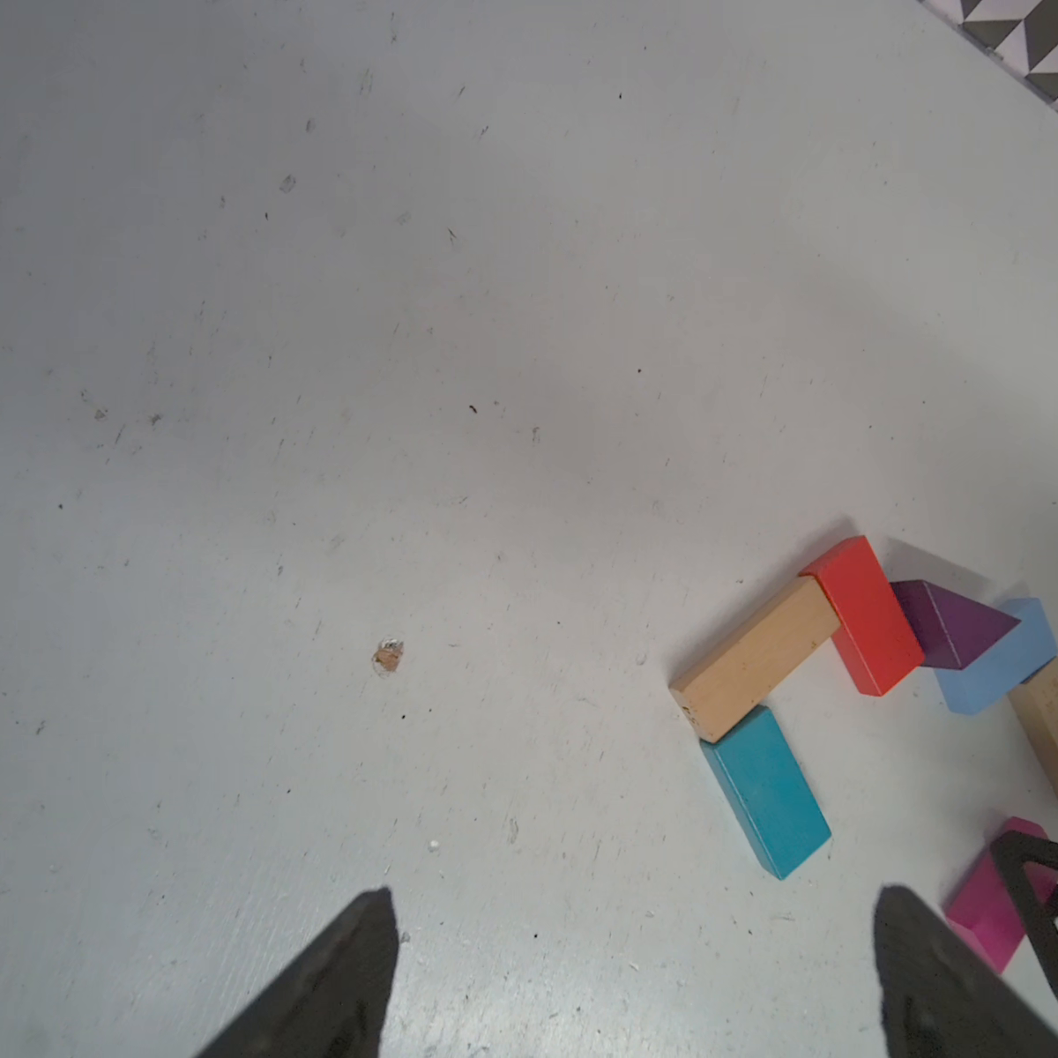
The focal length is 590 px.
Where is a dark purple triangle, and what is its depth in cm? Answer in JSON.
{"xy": [956, 626], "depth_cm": 25.6}
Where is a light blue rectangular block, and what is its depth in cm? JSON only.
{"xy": [973, 685], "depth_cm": 27.4}
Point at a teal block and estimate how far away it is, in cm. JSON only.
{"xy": [750, 758], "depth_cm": 23.9}
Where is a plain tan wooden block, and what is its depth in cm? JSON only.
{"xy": [762, 651], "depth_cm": 24.3}
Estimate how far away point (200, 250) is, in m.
0.208
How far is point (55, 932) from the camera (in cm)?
18.1
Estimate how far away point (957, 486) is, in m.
0.300
